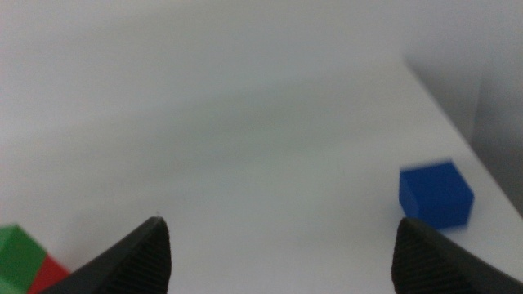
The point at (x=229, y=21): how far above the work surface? It's 0.099 meters up.
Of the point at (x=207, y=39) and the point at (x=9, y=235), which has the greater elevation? It's the point at (x=9, y=235).
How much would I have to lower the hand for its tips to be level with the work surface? The tips are 0.233 meters up.
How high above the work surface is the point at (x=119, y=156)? Its height is 0.000 meters.
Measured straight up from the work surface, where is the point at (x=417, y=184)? Its height is 0.060 meters.
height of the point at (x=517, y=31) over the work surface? Its height is 0.022 meters.
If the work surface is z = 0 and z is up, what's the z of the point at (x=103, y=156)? Its height is 0.000 meters.
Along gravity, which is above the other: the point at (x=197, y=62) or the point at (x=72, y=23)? The point at (x=72, y=23) is higher.
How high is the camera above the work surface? It's 0.336 meters up.
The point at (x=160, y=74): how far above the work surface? It's 0.031 meters up.
